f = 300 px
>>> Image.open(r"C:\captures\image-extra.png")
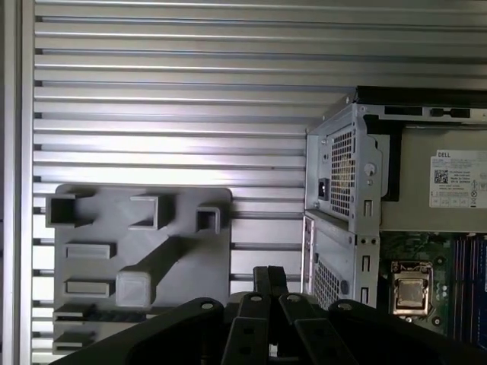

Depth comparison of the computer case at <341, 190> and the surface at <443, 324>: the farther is the surface at <443, 324>.
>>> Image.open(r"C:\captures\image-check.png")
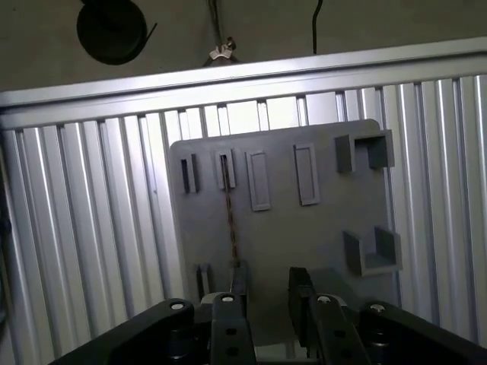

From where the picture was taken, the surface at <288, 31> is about 108.2 cm away.
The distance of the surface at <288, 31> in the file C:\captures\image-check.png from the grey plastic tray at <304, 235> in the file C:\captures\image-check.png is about 99.7 cm.
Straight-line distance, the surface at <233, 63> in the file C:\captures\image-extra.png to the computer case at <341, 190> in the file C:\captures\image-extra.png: 20.8 cm.
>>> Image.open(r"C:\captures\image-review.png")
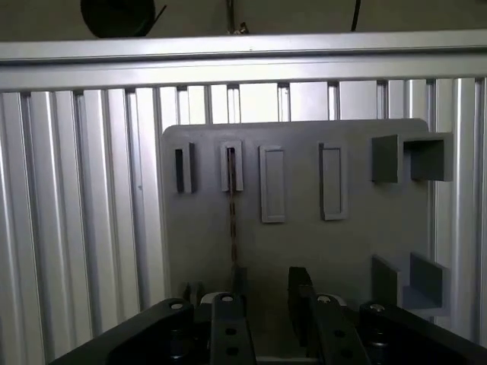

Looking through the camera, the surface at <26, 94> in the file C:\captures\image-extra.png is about 37.4 cm away.
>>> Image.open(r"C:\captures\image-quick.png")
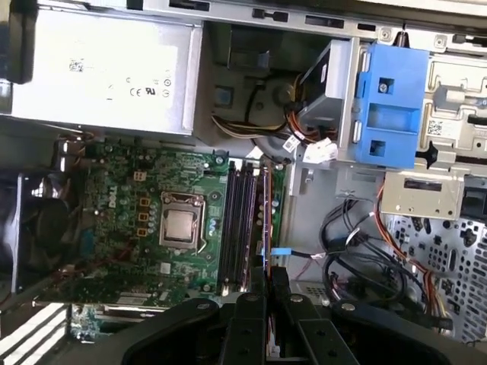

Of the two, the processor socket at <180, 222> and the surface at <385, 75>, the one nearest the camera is the surface at <385, 75>.
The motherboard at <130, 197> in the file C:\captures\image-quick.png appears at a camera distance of 36.1 cm.
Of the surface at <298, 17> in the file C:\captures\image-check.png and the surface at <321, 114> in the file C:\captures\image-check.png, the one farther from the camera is the surface at <298, 17> in the file C:\captures\image-check.png.
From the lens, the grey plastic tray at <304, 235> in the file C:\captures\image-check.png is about 29.8 cm away.
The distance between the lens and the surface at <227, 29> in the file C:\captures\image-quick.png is 22.1 cm.
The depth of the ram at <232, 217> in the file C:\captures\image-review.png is 23.1 cm.
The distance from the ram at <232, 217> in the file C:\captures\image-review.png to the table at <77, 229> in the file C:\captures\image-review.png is 12.4 cm.
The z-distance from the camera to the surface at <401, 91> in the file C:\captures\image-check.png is 30.0 cm.
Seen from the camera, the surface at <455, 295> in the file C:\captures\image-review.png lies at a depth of 25.2 cm.
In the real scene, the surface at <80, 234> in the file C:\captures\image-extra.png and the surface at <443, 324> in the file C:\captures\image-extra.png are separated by 46.1 cm, point to point.
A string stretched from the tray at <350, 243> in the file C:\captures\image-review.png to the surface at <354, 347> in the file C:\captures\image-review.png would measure 16.7 cm.
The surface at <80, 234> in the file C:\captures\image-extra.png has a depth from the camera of 36.9 cm.
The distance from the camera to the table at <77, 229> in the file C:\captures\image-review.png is 23.6 cm.
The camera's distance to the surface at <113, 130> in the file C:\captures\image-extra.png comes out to 37.4 cm.
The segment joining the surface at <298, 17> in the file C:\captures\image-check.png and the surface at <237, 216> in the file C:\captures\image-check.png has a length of 103.5 cm.
